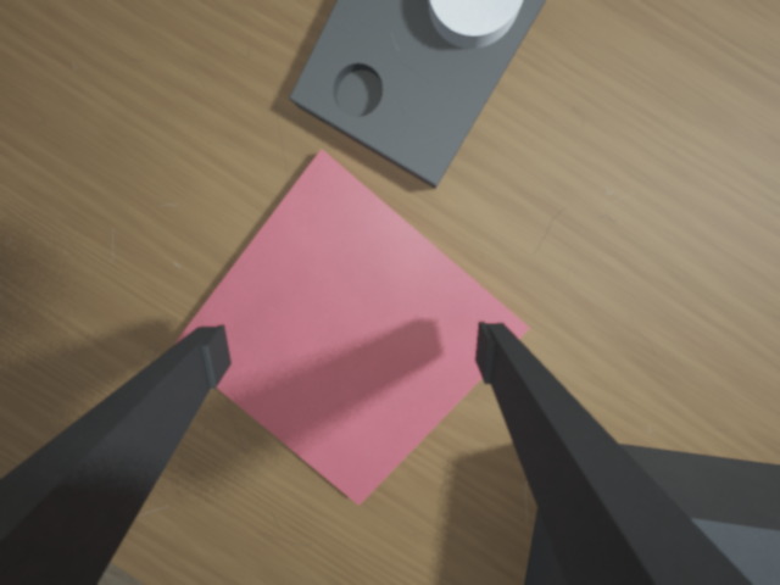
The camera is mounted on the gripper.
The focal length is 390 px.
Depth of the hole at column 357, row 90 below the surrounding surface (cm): 0.6 centimeters
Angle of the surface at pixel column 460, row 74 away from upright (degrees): 90 deg
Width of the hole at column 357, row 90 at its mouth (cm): 1.8 centimeters
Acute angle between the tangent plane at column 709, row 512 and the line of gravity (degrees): 0 deg
